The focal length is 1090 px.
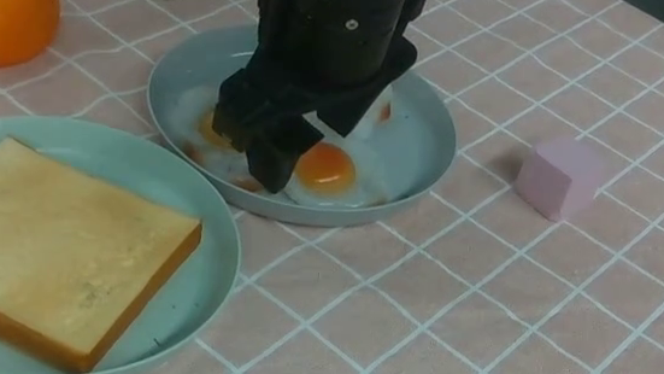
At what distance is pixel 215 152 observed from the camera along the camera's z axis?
0.67 metres

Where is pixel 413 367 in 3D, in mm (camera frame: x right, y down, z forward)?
(45, 100, 594)

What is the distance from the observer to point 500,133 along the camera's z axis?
2.606 ft

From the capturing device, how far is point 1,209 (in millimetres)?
561

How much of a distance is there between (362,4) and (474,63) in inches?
14.33

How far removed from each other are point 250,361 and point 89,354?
9.3 centimetres

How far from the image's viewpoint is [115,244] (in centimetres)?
56.4

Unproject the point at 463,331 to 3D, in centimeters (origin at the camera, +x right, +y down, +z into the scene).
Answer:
(7.7, 8.4, 63.1)

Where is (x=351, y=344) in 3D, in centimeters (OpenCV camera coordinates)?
(1.1, 8.7, 59.8)

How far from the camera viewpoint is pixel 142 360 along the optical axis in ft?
1.71

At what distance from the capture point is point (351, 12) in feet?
1.74

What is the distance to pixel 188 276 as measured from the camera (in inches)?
23.21

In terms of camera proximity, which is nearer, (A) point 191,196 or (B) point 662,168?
(A) point 191,196

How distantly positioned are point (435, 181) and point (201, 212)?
5.92 inches

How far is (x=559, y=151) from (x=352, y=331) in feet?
0.68

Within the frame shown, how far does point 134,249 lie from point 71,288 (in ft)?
0.16

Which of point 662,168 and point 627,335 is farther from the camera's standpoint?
point 662,168

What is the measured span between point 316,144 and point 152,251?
146 mm

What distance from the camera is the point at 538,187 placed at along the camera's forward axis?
719mm

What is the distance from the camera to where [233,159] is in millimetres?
674
